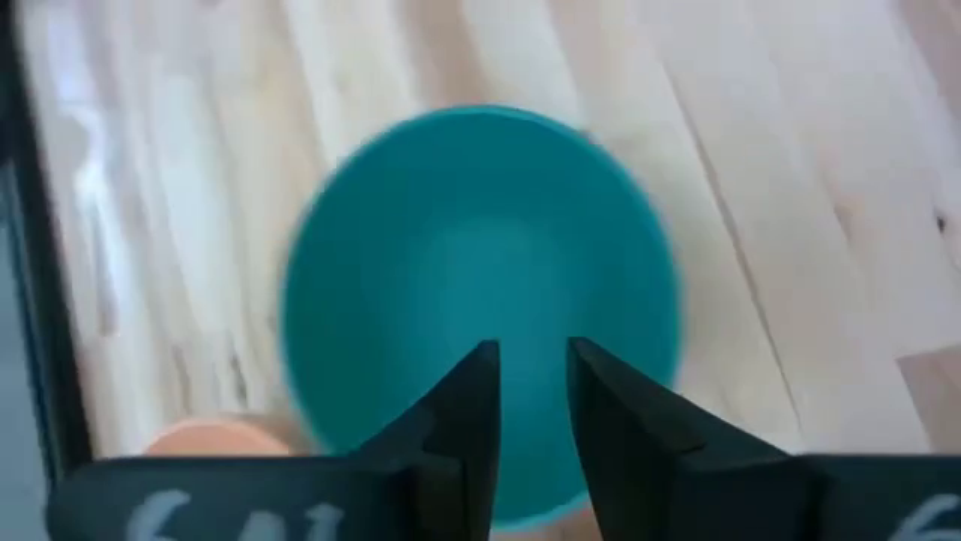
Query: Which way must you shift to be aligned with the turquoise bowl at 466,272: left or right?
[a] right
[b] left
Result: [b] left
Query: Let me know the depth of the turquoise bowl at 466,272.
[a] 6.9 cm
[b] 13.0 cm
[c] 3.7 cm
[d] 24.4 cm
Result: [d] 24.4 cm
